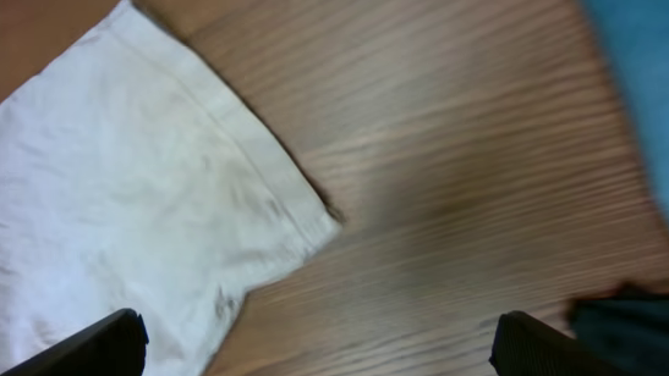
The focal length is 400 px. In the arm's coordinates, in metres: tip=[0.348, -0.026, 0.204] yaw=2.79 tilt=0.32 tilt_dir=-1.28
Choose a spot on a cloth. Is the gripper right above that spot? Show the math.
Cloth: at (125, 198)
Spot straight below the gripper: (376, 185)
Gap right in the image: about -0.221 m
Gap up in the image: about -0.021 m
Image right, in the arm's axes = (cos(yaw), sin(yaw)) = (cos(2.79), sin(2.79)) = (-0.939, 0.344)
Image up, in the arm's axes = (-sin(yaw), cos(yaw)) = (-0.344, -0.939)
Move = gap right * image right + gap up * image up = -0.221 * (-0.939, 0.344) + (-0.021) * (-0.344, -0.939) = (0.215, -0.056) m
Target = tip + move = (0.348, -0.026) + (0.215, -0.056) = (0.563, -0.082) m
Length of the move = sqrt(0.215^2 + (-0.056)^2) = 0.222 m
Lined up (within 0.02 m)? 0.222 >= 0.02, so no
